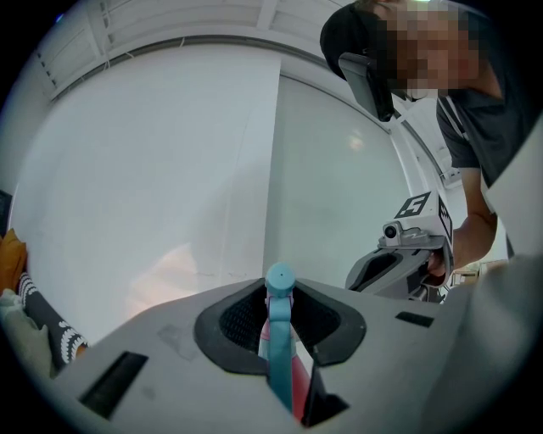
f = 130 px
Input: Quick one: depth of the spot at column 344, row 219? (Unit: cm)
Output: 58.8
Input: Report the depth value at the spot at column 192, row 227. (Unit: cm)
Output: 26.7
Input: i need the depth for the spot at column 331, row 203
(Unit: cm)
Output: 58.6
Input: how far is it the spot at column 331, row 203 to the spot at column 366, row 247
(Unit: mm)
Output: 321
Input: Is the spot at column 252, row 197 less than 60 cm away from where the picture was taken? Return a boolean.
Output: true
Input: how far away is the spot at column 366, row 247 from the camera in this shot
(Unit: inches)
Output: 23.5
